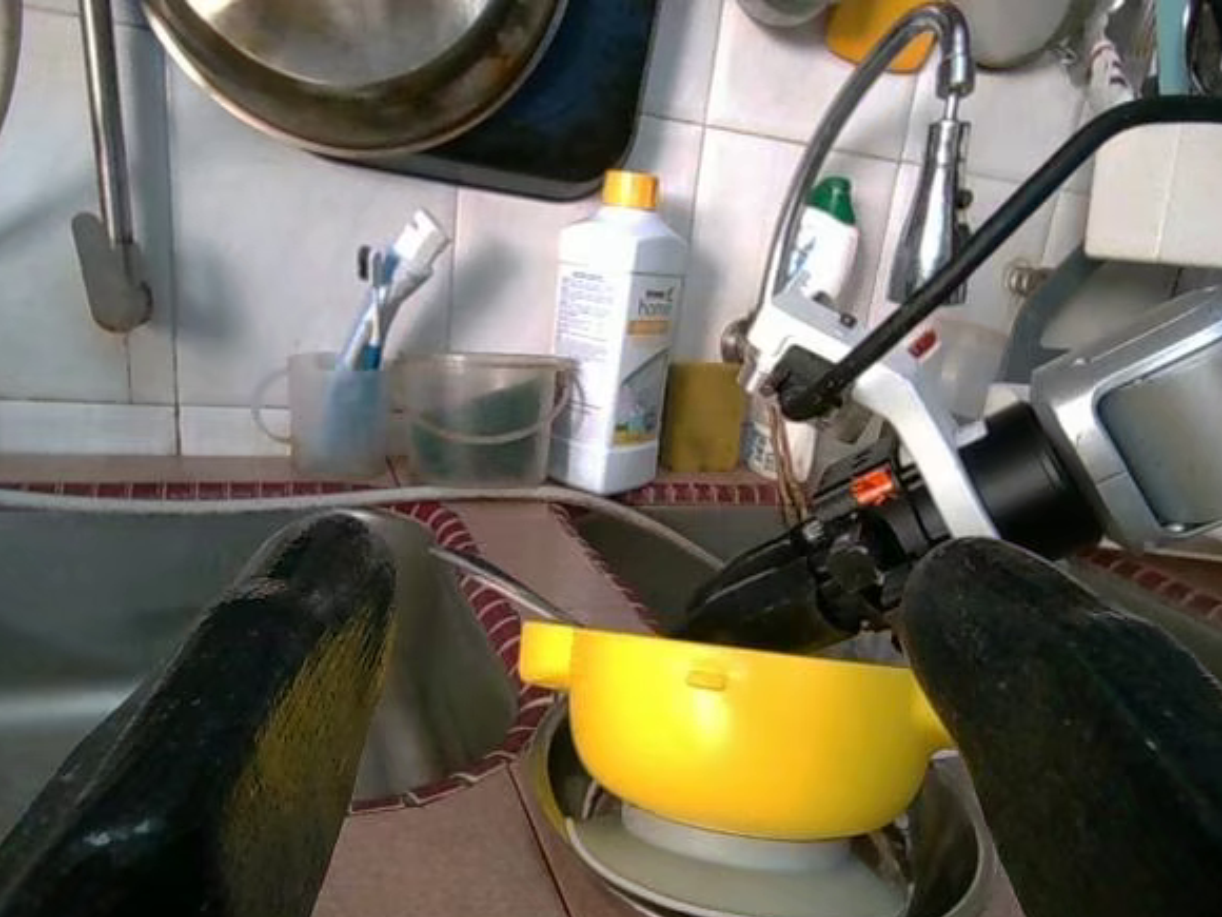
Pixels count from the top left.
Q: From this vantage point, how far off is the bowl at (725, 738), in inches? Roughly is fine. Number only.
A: 8
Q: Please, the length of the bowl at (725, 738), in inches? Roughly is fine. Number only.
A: 4
